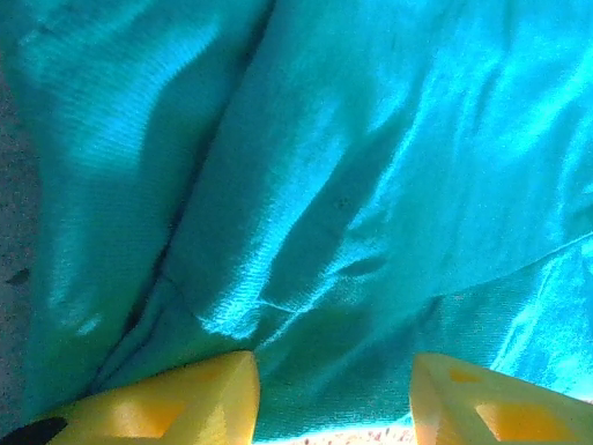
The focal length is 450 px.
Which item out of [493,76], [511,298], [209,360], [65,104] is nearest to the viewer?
[65,104]

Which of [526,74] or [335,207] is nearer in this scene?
[335,207]

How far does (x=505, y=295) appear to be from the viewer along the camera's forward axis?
0.135m

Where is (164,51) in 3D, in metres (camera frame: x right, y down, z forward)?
(-0.021, -0.028, 0.073)

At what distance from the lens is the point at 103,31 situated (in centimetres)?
6.7

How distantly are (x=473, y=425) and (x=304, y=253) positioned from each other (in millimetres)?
44

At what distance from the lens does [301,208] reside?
88mm

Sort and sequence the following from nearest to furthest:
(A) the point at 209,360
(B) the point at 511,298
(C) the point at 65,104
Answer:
(C) the point at 65,104 → (A) the point at 209,360 → (B) the point at 511,298

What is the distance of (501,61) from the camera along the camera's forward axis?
0.111 metres

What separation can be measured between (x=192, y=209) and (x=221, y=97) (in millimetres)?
21

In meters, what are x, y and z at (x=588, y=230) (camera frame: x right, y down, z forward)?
(0.107, 0.003, 0.156)

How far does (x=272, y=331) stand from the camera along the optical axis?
0.304 feet

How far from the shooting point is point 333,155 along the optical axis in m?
0.089

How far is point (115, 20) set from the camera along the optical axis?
0.067 meters

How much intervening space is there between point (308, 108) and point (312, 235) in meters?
0.026

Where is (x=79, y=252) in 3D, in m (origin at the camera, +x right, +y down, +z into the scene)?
(-0.033, 0.005, 0.070)

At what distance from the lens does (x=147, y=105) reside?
7.3 centimetres

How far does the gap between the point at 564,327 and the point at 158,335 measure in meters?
0.154

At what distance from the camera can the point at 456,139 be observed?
11.2 cm

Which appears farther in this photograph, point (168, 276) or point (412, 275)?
point (412, 275)

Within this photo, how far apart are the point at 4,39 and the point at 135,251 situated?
0.116 feet

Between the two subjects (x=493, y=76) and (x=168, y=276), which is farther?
(x=493, y=76)

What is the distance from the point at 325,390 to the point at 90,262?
0.059 m
